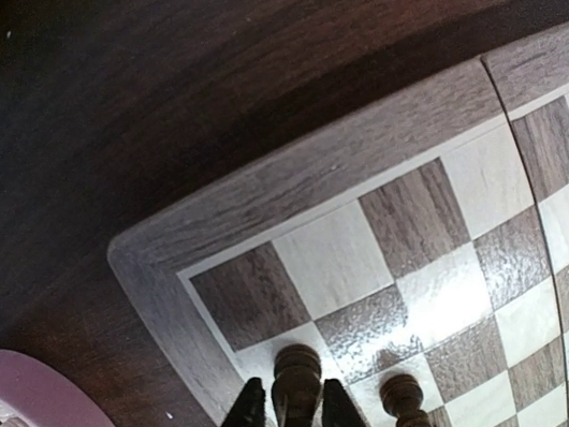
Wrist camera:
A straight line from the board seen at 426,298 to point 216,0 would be 5 inches long.
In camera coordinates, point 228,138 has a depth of 5 inches.
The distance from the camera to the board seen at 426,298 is 4 inches.
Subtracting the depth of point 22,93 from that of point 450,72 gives -1 inch.
